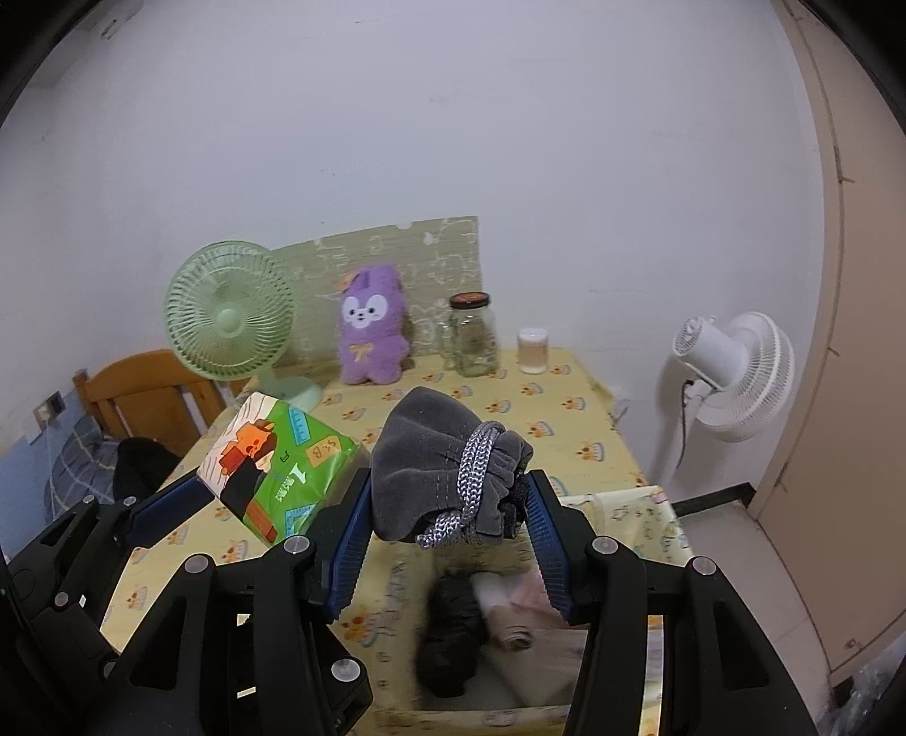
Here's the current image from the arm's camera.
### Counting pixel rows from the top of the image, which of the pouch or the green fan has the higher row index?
the pouch

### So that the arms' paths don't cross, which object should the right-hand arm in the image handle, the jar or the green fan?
the jar

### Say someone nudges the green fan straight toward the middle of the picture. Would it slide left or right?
right

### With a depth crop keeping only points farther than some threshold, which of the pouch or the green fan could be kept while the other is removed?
the green fan

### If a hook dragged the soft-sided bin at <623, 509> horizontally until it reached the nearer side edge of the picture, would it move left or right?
right

